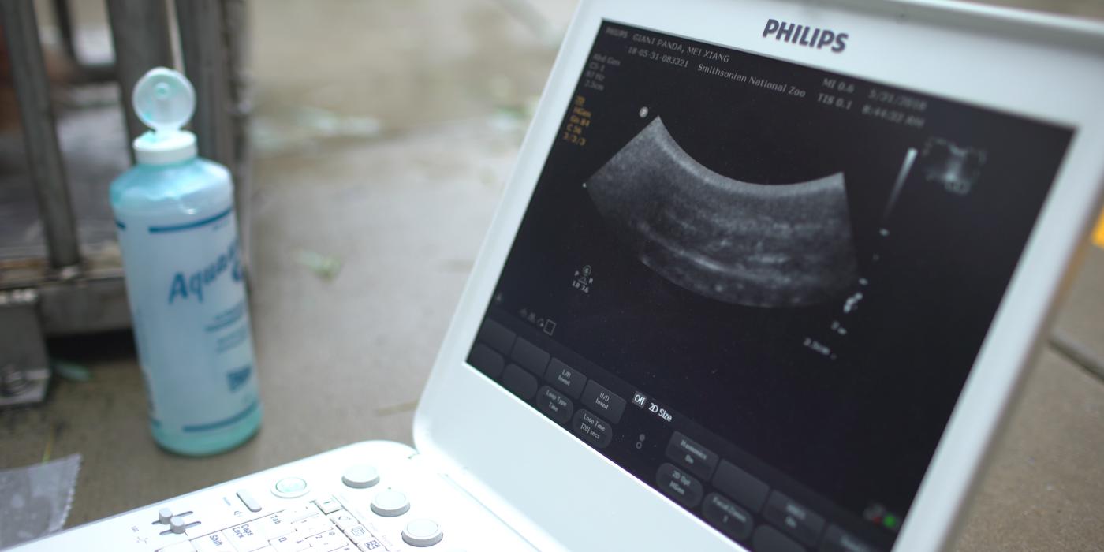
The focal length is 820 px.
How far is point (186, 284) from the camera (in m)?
0.664
